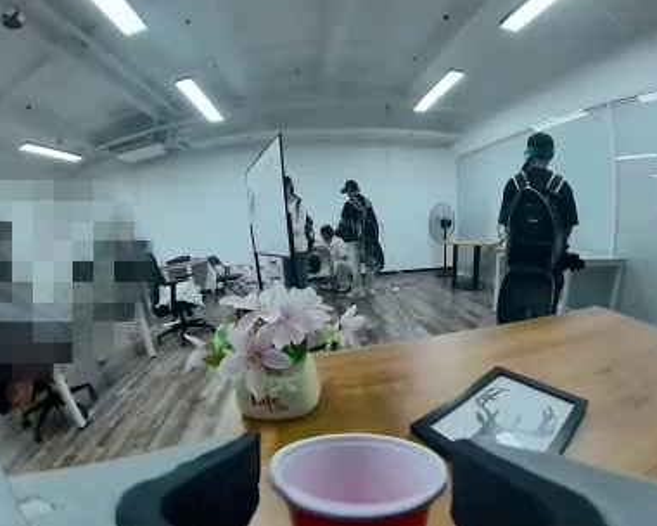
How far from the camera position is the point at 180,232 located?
4881 mm

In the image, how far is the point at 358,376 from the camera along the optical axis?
411mm

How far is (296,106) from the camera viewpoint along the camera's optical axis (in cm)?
468.9

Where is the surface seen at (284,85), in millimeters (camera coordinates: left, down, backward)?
(794, -3114, -4263)

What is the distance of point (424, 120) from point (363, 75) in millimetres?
1589

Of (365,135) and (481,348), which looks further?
(365,135)

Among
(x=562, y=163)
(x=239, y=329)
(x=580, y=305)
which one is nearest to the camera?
(x=239, y=329)

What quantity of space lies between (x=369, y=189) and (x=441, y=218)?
1.595m

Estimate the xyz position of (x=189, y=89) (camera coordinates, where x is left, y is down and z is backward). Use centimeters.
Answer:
(163.9, -209.0, -272.5)

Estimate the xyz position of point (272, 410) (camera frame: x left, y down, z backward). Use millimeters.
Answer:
(79, 197, -313)

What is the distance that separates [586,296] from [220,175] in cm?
607.7

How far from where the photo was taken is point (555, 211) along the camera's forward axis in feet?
3.768

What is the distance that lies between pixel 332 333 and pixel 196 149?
574.2cm

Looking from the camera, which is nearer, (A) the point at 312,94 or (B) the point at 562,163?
(B) the point at 562,163

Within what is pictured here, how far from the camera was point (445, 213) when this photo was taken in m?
5.096

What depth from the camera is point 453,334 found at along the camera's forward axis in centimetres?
52.1

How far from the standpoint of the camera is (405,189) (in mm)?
5233

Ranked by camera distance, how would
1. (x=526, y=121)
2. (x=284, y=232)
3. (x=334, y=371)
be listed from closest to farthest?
(x=334, y=371), (x=284, y=232), (x=526, y=121)

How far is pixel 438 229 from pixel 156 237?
5.671m

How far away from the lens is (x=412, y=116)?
193.42 inches

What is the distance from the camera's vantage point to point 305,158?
5153mm

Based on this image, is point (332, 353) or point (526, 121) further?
point (526, 121)

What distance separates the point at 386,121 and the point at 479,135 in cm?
179.0
